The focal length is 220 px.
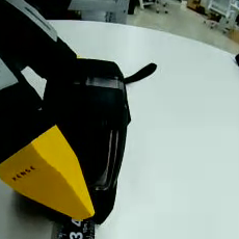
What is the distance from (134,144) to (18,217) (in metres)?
0.120

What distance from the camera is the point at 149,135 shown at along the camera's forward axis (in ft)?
0.710

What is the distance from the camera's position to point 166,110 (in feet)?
0.831

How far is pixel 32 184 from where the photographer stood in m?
0.082

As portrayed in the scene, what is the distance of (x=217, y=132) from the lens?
0.812 ft

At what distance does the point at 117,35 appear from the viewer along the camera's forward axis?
1.338ft

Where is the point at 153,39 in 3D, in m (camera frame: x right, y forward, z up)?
(0.073, 0.427, 0.162)

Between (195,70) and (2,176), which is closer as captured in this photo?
(2,176)

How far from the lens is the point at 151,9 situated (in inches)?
140.94

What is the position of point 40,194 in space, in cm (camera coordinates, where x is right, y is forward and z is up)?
(-3.3, 8.5, -3.2)

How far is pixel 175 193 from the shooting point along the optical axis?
0.568ft

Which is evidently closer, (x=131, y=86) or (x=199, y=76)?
(x=131, y=86)

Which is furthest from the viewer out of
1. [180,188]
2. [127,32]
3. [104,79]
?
[127,32]

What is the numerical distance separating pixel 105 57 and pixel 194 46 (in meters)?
0.250

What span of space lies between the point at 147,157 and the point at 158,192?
36 mm

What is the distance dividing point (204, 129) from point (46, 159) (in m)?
0.210

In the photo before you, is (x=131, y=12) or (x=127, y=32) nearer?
(x=127, y=32)

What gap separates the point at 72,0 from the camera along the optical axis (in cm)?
84.3

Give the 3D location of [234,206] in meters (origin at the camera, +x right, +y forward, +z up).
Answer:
(0.112, 0.176, -0.073)

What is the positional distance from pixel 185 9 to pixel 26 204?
4.985 meters

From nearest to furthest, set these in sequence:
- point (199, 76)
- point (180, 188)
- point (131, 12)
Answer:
1. point (180, 188)
2. point (199, 76)
3. point (131, 12)

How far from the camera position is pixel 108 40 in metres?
0.379

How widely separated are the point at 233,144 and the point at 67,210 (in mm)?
220
